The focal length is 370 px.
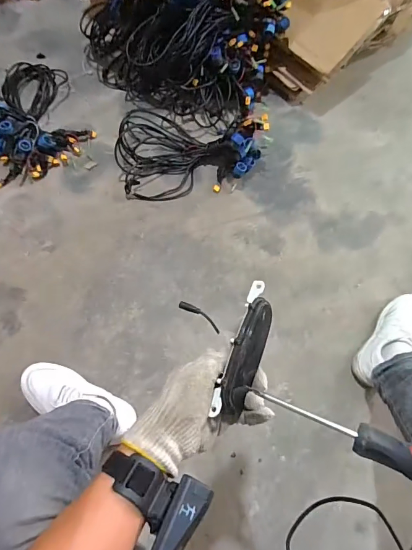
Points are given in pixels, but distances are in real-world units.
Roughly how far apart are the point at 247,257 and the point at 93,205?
0.44 m

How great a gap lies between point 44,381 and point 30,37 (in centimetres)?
117.8

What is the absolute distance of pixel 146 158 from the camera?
105.6 centimetres

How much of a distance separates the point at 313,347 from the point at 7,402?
71.1 centimetres

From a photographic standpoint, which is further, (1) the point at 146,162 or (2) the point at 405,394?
(1) the point at 146,162

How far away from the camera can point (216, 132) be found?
1124mm

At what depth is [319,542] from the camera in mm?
736

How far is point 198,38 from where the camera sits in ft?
3.40

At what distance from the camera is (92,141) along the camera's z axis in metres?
1.09

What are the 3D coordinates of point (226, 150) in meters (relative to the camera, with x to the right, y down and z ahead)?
(0.057, -0.349, 1.045)

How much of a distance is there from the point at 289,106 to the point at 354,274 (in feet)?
1.88

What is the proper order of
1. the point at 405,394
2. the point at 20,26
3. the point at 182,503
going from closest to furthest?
the point at 182,503
the point at 405,394
the point at 20,26

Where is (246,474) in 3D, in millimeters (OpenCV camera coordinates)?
(85, 421, 783)

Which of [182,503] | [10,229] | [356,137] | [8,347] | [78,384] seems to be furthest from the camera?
[356,137]

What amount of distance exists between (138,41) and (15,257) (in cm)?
71.2

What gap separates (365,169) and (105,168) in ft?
2.50

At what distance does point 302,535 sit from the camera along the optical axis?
75.8 centimetres

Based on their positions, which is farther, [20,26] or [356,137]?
[20,26]

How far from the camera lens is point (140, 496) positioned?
0.33 m

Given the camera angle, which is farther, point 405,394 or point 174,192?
point 174,192

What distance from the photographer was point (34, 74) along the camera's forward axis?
116.5cm

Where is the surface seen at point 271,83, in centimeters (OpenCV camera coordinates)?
(20.8, -60.8, 118.2)

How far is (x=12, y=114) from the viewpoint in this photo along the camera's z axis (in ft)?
3.55
